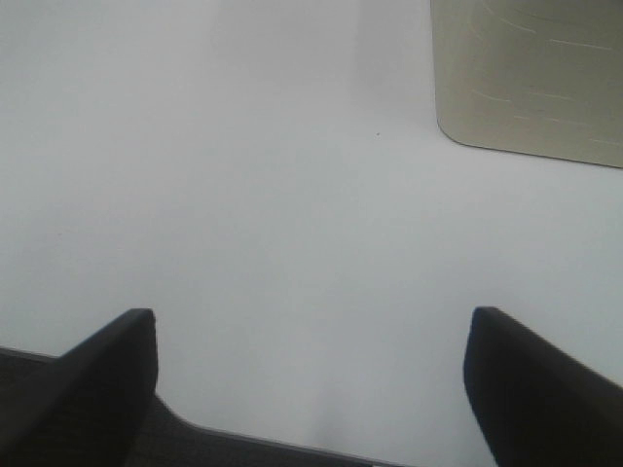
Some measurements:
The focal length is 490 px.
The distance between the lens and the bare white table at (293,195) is 36.1 centimetres.
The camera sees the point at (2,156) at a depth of 35.6 centimetres.
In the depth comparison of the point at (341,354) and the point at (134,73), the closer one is the point at (341,354).
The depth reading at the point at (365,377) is 30.2 centimetres.
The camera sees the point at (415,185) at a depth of 37.8 centimetres.
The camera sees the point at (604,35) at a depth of 31.7 centimetres.
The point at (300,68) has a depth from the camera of 44.0 centimetres.
